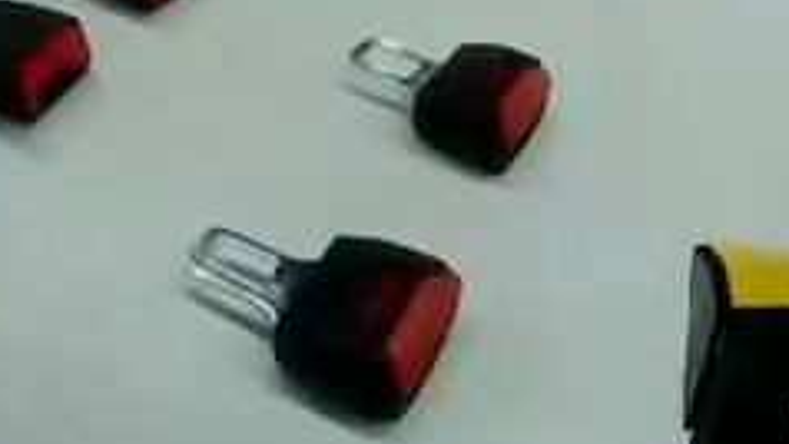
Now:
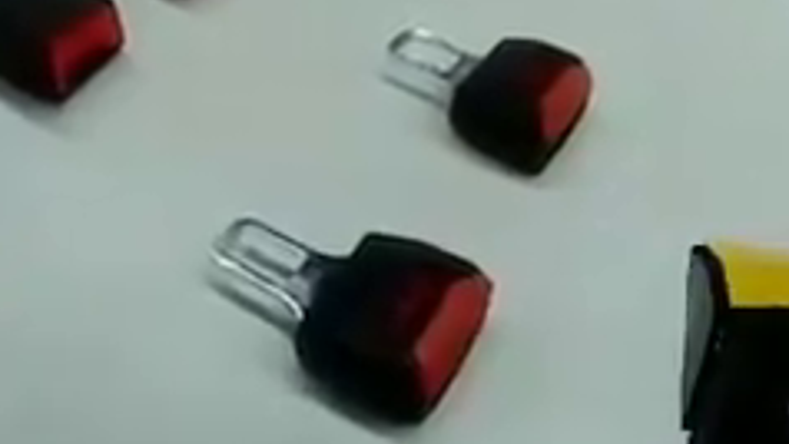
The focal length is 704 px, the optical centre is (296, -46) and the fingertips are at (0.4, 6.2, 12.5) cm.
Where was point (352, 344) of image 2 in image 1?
[329, 343]
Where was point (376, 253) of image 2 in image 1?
[345, 255]
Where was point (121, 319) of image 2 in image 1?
[101, 329]
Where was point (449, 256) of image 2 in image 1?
[416, 255]
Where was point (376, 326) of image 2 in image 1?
[349, 326]
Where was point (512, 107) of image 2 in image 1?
[473, 110]
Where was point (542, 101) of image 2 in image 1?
[502, 103]
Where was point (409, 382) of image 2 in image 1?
[384, 379]
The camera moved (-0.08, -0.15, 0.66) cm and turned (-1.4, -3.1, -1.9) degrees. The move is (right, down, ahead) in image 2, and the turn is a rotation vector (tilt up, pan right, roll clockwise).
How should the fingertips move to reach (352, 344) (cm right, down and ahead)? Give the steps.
In image 1: (329, 343)
Lens distortion: large, but it has little effect on this depth
With the camera's turn undone = (329, 343) rotated by (1.4, 3.1, 1.9) degrees = (354, 324)
Disparity in y = 324 − 344 = -20 px
Pixels from centre = 324 − (-46) = 370 px
Depth = (focal length × move down − pixels from centre × move ahead) / disparity = (704 × (-0.15) − 370 × 0.66) / (-20) = (-105.6 − 244.2) / (-20) = -349.8 / (-20) = 17.5 cm
Right of the camera ≈ 1.6 cm
Down from the camera ≈ 11.0 cm
Offset = (right, down, depth) − fingertips = (1.6, 11.0, 17.5) − (0.4, 6.2, 12.5) = (1.2, 4.8, 5.0) cm
Is that point where the fingertips would close? no
